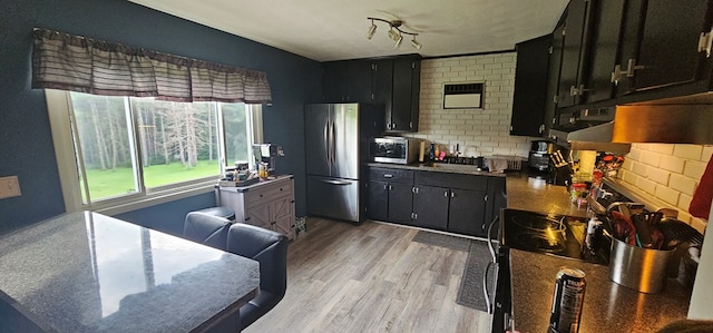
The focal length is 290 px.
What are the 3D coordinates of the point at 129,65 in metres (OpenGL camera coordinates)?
(-1.66, 0.74, -2.11)

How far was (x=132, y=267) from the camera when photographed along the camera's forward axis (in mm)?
1115

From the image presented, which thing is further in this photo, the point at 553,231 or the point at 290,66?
the point at 290,66

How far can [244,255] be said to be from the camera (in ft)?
5.33

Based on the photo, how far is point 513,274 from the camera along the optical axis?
3.81 feet

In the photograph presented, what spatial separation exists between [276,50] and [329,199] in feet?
6.75

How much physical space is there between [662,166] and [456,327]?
5.07 feet

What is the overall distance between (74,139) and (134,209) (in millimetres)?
628

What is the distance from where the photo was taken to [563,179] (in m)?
2.78

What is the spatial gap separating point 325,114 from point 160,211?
2182 millimetres

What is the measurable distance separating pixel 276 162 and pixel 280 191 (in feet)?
1.89

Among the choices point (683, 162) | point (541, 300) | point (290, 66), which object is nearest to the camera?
point (541, 300)

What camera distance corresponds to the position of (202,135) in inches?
114

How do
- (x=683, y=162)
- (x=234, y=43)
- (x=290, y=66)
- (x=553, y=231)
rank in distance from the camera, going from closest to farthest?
(x=683, y=162) → (x=553, y=231) → (x=234, y=43) → (x=290, y=66)

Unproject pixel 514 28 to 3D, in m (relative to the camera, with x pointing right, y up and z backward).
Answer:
(1.46, 1.28, -2.68)

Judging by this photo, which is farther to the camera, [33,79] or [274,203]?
[274,203]

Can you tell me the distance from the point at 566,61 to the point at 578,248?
1.36 metres

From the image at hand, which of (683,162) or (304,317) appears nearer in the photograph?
(683,162)

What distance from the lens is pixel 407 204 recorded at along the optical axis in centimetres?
386

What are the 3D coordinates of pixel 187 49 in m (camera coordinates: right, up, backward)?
(-1.49, 1.03, -2.54)

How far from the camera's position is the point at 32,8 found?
1.71 metres

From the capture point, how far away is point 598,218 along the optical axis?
1.48m

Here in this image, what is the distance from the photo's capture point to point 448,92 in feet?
12.9
